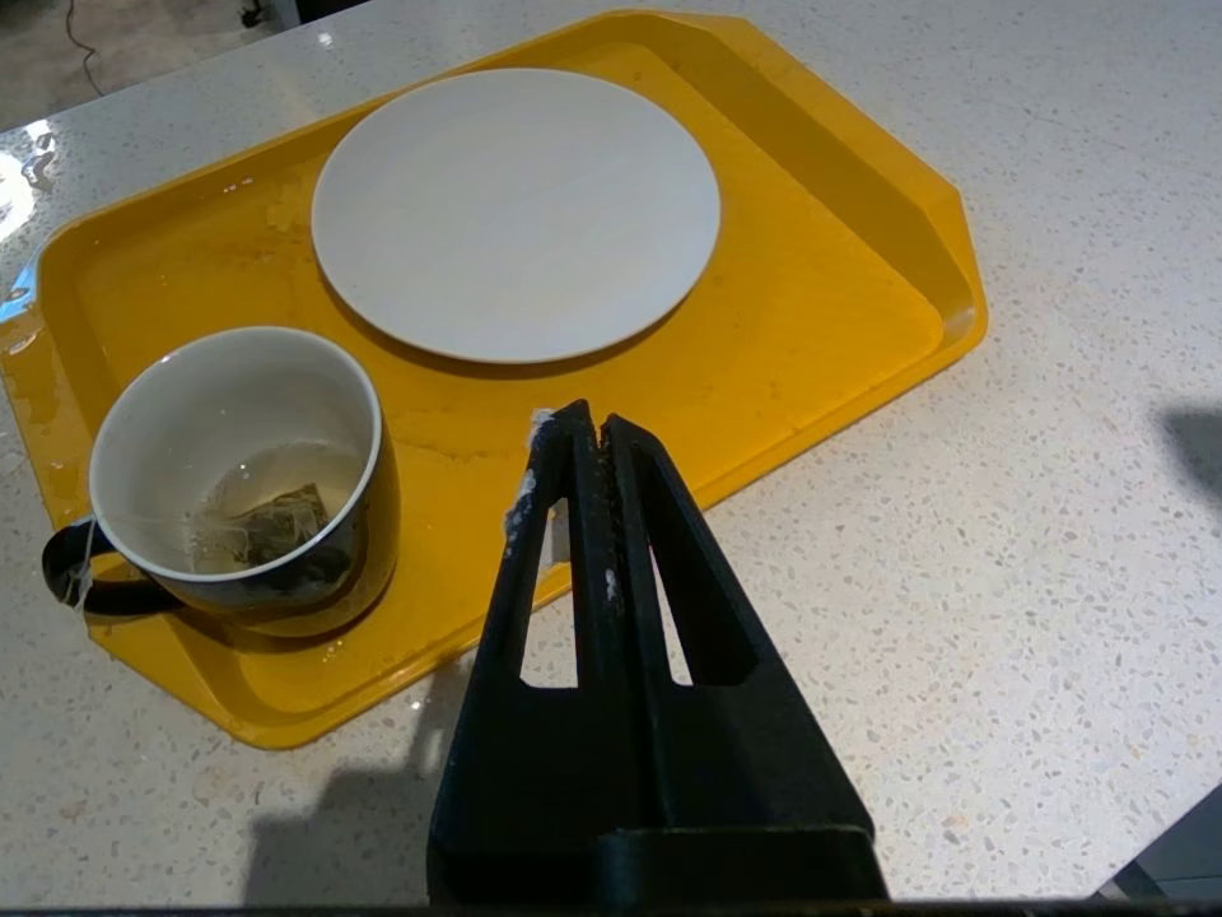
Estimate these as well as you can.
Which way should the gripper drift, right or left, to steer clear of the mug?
Right.
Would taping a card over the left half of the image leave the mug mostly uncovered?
No.
